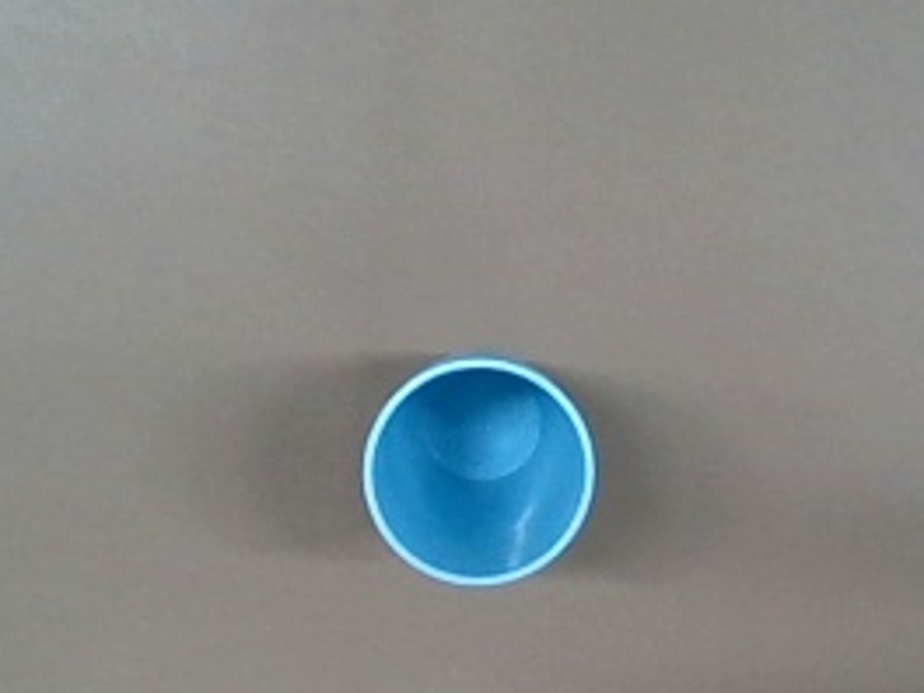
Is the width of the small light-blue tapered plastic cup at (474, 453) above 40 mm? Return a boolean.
True
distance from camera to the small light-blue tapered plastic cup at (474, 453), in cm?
56.2
